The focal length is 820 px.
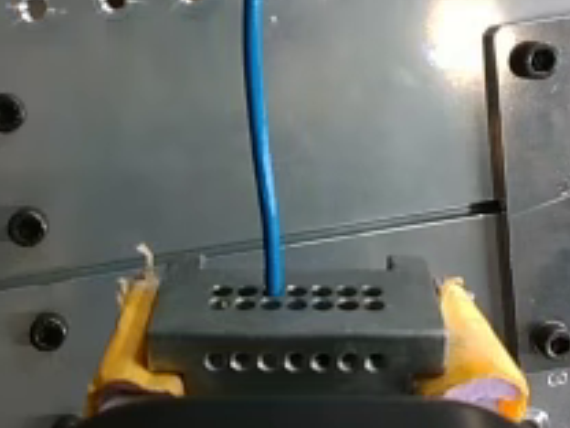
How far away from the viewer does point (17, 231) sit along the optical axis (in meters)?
0.22

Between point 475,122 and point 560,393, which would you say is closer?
point 475,122

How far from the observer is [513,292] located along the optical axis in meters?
0.24

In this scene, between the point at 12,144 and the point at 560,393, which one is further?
the point at 560,393

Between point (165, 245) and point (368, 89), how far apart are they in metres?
0.07

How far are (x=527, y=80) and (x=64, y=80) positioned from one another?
12.3cm

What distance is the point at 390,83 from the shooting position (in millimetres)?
223

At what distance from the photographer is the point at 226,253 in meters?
0.23

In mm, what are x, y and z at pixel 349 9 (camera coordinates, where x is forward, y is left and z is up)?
(217, -17, 54)

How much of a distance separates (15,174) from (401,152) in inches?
4.09

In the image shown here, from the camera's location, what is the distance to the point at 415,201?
0.23 m

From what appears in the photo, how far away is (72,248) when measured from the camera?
0.22 meters

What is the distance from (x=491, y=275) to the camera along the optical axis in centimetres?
23.9

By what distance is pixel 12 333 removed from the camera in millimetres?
226

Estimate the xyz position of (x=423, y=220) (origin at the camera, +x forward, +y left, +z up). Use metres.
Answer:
(0.233, -0.039, -0.002)

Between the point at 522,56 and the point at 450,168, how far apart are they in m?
0.04
